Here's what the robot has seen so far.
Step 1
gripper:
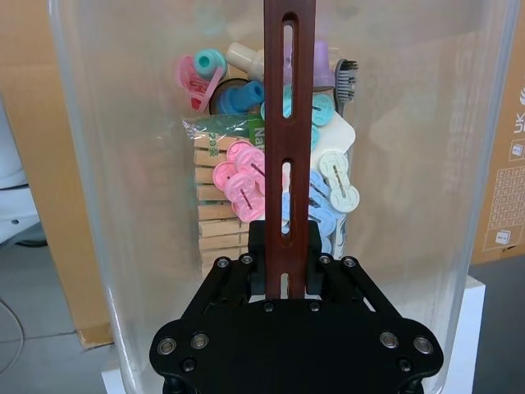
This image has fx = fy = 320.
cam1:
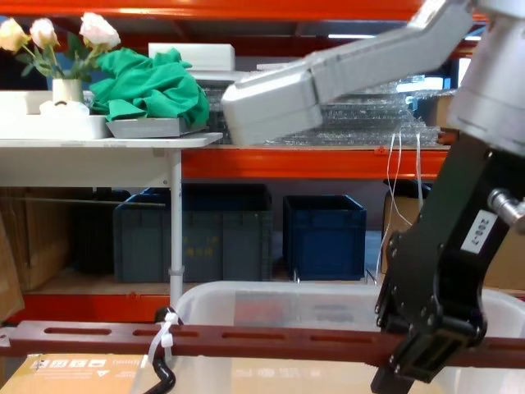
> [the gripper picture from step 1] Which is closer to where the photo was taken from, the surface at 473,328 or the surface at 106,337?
The surface at 106,337
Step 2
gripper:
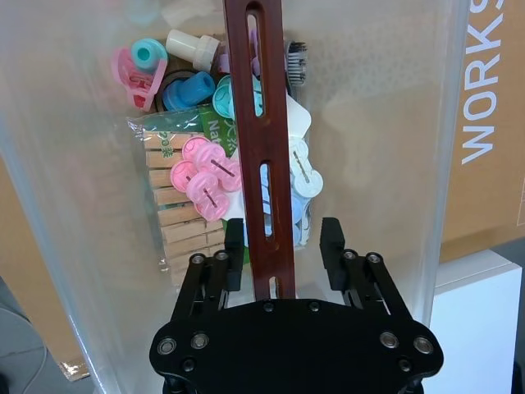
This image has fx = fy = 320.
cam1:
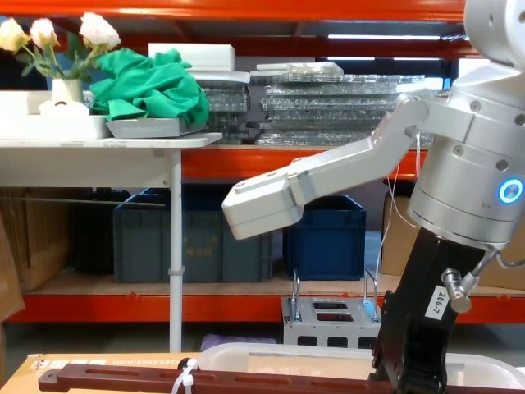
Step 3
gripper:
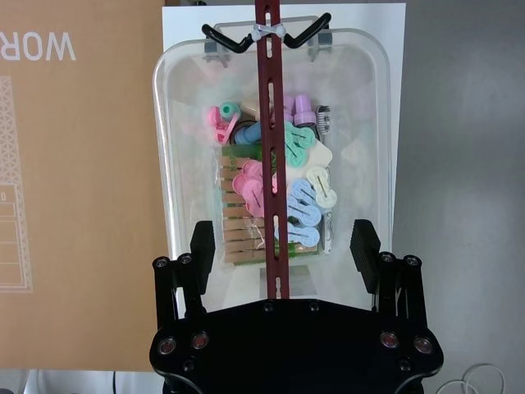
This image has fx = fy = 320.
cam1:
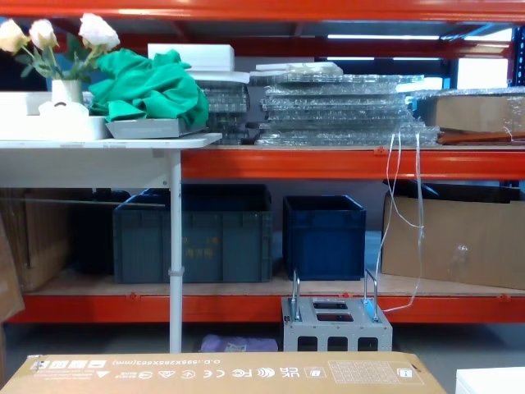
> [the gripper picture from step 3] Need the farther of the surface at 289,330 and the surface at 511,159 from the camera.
The surface at 511,159
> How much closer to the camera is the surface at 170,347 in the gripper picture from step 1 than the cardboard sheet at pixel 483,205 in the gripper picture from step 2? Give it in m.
0.270 m
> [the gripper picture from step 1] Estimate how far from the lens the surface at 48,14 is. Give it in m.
0.271 m
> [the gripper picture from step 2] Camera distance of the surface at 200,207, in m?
0.253 m
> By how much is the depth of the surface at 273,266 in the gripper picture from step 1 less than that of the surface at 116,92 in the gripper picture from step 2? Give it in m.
0.106 m
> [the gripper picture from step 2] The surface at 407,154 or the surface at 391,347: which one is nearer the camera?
The surface at 391,347
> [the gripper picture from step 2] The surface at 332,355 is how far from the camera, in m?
0.103 m
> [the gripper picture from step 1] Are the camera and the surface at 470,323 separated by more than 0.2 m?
Yep
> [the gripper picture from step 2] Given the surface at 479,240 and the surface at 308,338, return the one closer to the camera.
The surface at 308,338
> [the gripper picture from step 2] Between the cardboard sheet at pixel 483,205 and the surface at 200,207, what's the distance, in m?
0.338 m
